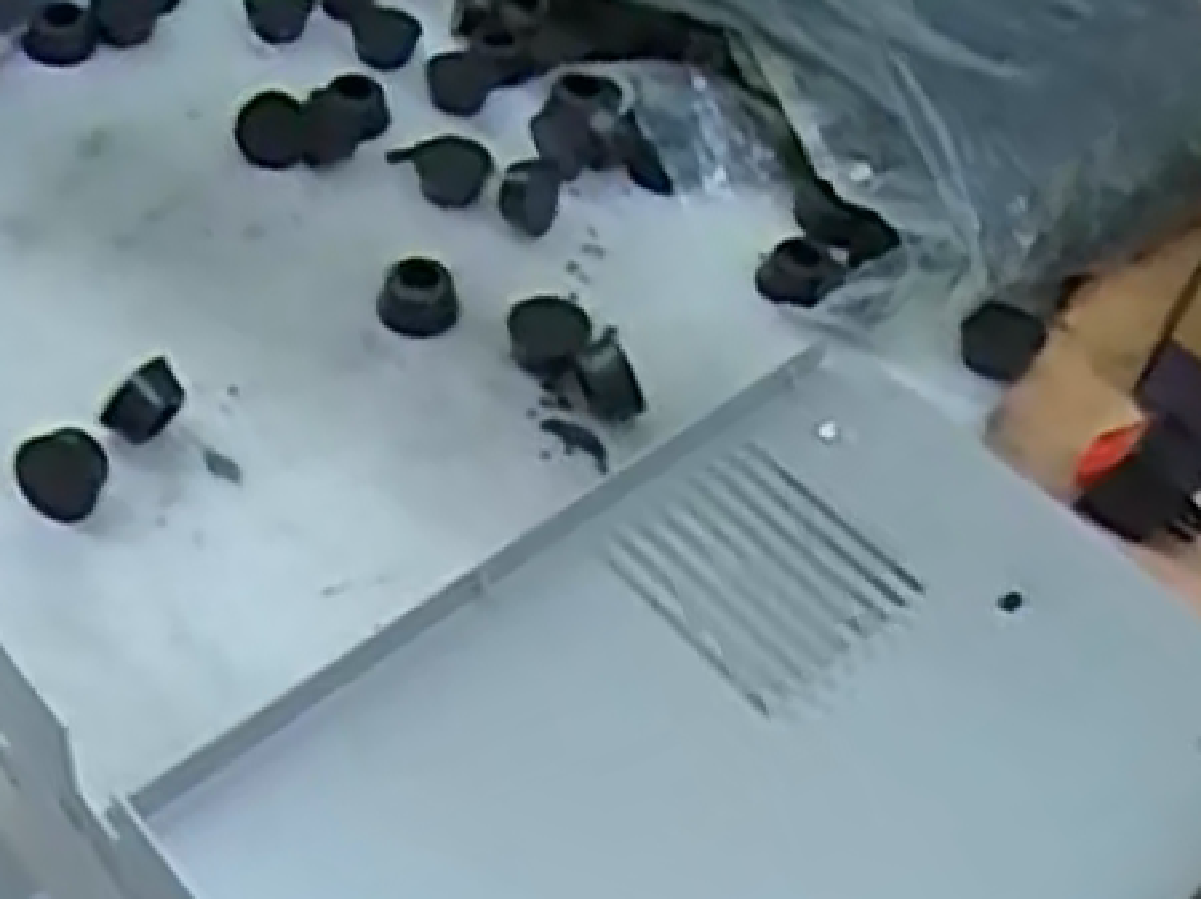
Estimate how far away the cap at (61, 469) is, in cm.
47.3
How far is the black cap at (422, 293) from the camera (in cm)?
53.4
